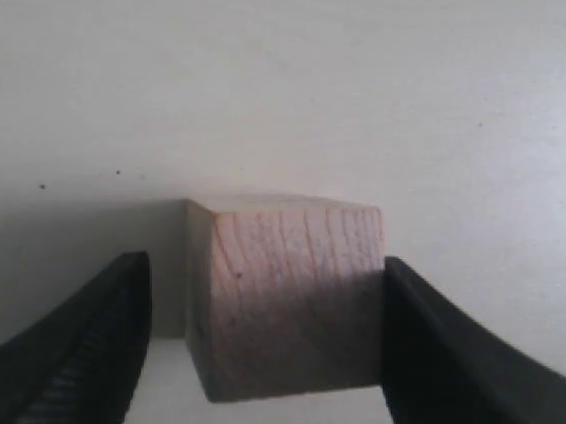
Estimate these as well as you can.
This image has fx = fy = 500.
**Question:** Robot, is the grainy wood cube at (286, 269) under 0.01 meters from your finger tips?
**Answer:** No.

